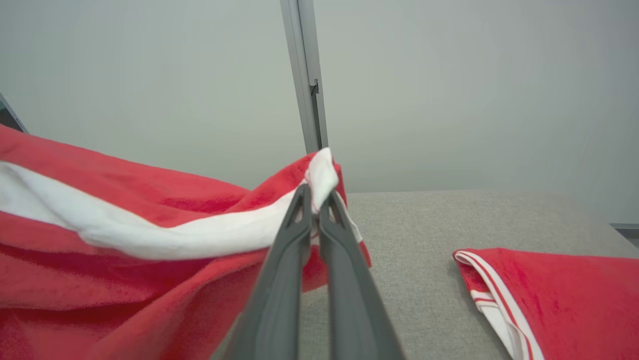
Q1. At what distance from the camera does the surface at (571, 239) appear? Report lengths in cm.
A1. 29.4 cm

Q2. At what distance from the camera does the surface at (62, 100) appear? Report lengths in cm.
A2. 72.3 cm

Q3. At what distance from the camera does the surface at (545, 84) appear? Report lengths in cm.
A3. 51.8 cm

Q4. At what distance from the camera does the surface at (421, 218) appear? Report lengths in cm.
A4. 35.6 cm

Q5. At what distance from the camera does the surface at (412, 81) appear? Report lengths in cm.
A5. 56.3 cm

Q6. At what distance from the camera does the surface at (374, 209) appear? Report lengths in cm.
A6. 39.0 cm

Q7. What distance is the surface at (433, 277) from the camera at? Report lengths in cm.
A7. 26.9 cm

